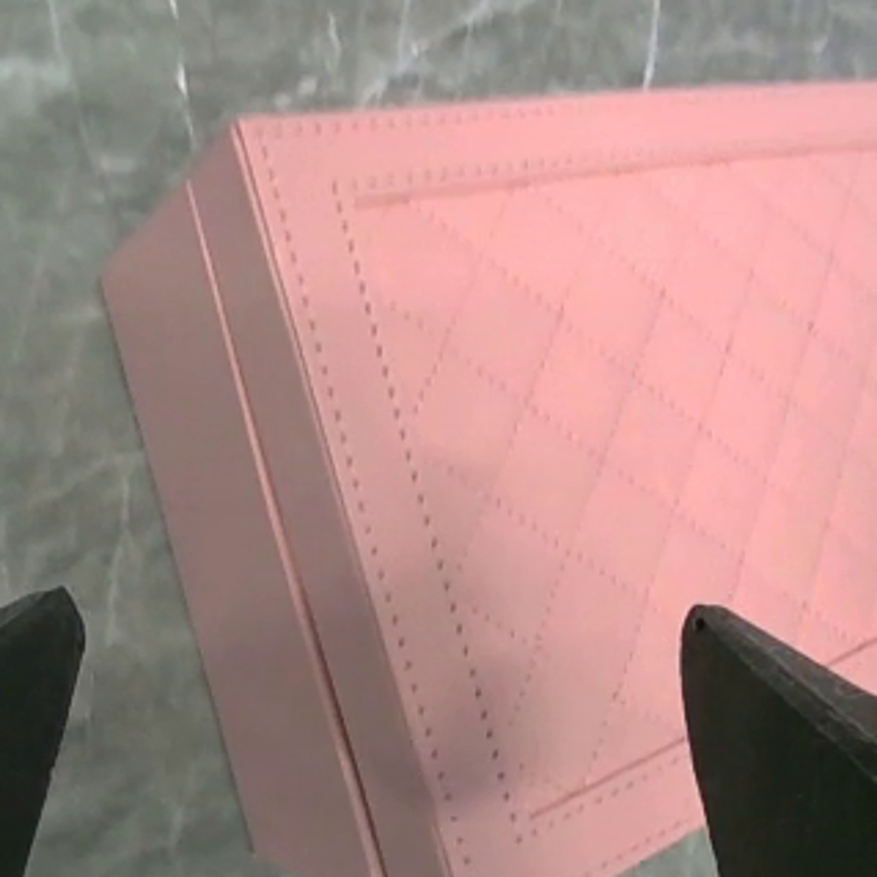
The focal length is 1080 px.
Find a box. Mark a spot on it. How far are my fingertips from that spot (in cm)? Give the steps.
Where the fingertips would meet: at (373, 621), depth ~ 14.9 cm
Box: at (504, 383), depth ~ 23.3 cm
Ahead = object depth - fingertip depth = 23.3 - 14.9 = 8.4 cm
Right of the fingertips ~ 2.5 cm
Down from the fingertips ~ -4.1 cm
Straight-line distance = sqrt(ahead**2 + right**2 + down**2) = sqrt(8.4**2 + 2.5**2 + (-4.1)**2) = 9.7 cm
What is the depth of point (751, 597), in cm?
26.3
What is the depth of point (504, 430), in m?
0.231
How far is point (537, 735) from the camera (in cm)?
22.5
